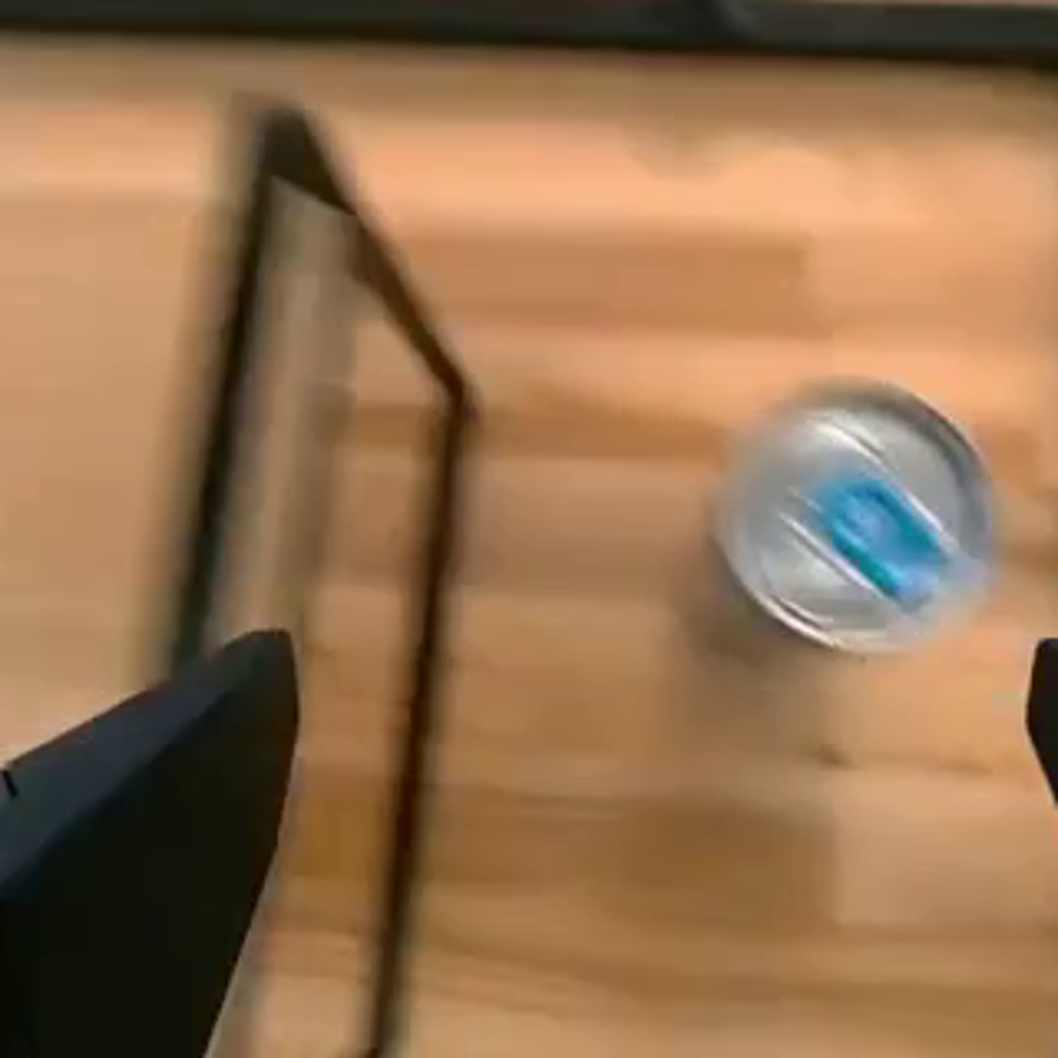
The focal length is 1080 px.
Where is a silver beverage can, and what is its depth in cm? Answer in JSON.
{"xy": [857, 497], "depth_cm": 20.1}
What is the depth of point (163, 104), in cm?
37.0
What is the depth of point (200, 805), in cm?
8.3
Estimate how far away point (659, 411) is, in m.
0.346
